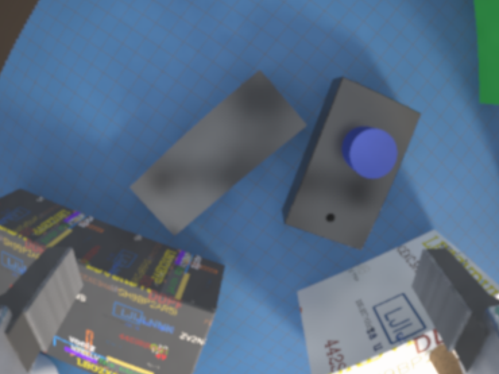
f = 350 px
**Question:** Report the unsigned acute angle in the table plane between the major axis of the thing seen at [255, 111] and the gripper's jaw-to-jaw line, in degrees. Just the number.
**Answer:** 41

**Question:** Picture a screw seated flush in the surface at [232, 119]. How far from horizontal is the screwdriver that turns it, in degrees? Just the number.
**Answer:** 90

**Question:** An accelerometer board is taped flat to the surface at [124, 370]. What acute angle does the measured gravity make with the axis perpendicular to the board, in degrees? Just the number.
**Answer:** 0

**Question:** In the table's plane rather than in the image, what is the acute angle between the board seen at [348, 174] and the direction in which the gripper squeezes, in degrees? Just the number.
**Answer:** 71

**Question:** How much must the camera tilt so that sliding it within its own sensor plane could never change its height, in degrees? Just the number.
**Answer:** 14

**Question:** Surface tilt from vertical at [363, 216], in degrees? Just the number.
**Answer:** 90

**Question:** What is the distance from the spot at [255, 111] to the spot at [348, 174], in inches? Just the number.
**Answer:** 2

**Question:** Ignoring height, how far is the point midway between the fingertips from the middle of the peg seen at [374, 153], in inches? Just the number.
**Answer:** 2

